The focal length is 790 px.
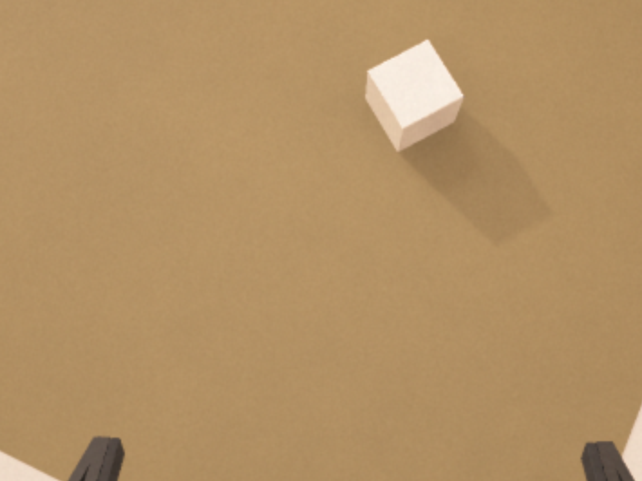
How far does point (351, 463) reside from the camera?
222 millimetres

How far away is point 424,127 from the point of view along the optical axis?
233 millimetres

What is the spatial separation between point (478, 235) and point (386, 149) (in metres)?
0.039

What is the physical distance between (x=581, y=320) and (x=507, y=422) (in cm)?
3.7

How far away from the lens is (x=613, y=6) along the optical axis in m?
0.253

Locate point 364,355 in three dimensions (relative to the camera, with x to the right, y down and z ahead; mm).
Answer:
(13, 34, 229)

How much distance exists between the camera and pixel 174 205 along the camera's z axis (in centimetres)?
24.0

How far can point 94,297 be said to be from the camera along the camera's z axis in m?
0.235

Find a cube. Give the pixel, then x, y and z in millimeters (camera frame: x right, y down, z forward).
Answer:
[413, 94], at (26, -42, 225)

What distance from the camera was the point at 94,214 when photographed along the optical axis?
0.788ft

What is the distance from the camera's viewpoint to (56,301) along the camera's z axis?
0.235 meters

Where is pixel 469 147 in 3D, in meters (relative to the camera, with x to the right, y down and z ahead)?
(0.046, -0.029, 0.243)

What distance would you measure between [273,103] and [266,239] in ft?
0.143

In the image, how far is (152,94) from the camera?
0.816 feet
